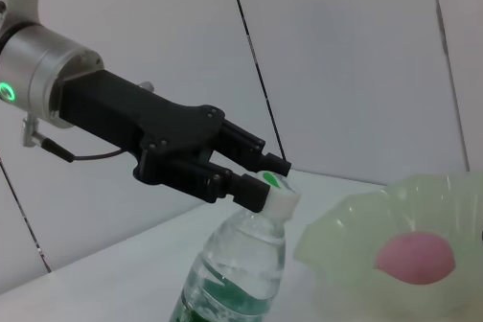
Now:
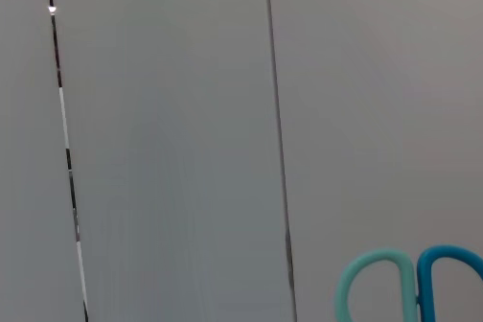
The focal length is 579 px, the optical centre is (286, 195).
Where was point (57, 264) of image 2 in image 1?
[244, 85]
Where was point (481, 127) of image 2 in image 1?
out of view
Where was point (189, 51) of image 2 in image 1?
out of view
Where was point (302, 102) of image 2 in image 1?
out of view
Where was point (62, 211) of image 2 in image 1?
[239, 39]
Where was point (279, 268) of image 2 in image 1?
[433, 38]
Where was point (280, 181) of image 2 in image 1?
out of view
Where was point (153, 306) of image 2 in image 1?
[329, 100]
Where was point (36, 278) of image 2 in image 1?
[231, 98]
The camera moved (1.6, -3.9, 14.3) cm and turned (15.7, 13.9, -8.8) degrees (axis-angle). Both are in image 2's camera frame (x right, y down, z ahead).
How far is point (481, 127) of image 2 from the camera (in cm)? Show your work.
In image 1: out of view, so can't triangulate
Estimated depth ≈ 34.5 cm
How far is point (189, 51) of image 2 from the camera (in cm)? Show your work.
In image 1: out of view, so can't triangulate
Estimated depth ≈ 55.2 cm
